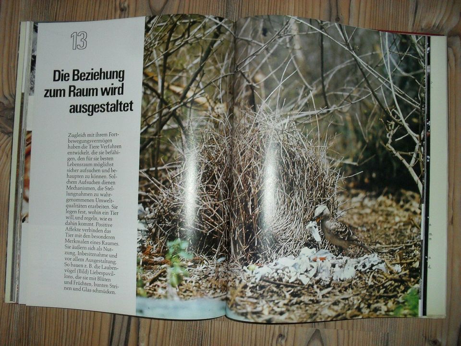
What is the distance between the camera and the open book?
a. 29.6 inches
b. 16.3 inches
b
i need the depth for the left page @ <130, 166>
a. 52.9 inches
b. 29.6 inches
c. 16.5 inches
d. 94.7 inches
c
Compute the depth of the right page @ <327, 172> in camera coordinates.
a. 16.5 inches
b. 9.8 inches
a
What distance separates pixel <370, 195> from the camera?
a. 25.3 inches
b. 16.7 inches
b
